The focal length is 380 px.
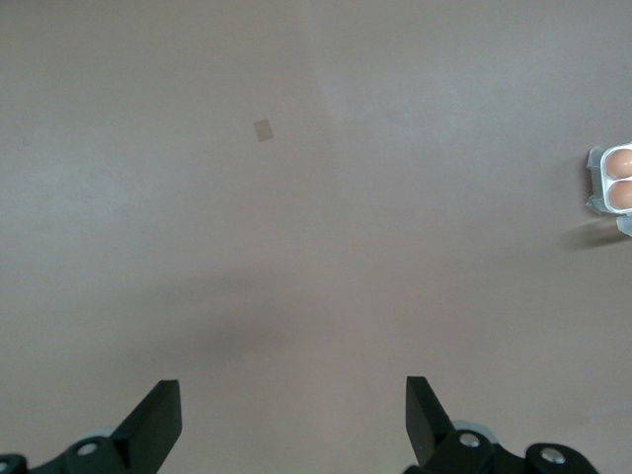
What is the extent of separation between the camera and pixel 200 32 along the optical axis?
563 millimetres

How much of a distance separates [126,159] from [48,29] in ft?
0.712

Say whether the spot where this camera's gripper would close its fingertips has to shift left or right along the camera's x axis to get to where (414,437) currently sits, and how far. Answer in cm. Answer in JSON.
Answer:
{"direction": "right", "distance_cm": 4.4}

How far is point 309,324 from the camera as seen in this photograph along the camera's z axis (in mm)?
625

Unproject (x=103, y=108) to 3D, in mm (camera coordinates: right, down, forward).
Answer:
(-331, -204, 582)

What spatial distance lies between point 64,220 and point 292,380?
45.2 cm

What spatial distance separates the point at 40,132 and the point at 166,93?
20.9cm

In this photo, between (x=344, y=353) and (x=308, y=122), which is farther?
(x=344, y=353)

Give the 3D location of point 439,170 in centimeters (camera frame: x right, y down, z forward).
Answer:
(18.5, -10.9, 58.6)

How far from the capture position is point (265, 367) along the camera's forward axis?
25.12 inches

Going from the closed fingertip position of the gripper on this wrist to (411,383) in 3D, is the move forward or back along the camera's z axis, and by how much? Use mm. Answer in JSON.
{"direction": "back", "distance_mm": 19}

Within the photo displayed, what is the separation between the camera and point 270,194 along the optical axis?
59.6 centimetres

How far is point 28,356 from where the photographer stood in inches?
25.35

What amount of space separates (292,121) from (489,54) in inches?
12.06

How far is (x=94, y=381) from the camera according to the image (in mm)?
648

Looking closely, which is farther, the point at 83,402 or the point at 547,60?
the point at 83,402

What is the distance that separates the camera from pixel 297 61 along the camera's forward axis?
1.859 feet

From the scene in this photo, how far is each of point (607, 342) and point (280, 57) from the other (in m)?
0.688

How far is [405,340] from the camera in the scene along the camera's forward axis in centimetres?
62.6

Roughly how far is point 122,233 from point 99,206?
55 millimetres

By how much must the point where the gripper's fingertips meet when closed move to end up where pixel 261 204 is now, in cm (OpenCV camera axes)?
(-8.0, -11.9, 43.5)

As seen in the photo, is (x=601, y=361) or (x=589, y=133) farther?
(x=601, y=361)

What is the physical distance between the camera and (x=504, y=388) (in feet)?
2.082

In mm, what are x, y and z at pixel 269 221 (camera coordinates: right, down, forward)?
(-78, -31, 602)

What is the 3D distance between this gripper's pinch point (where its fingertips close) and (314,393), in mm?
516
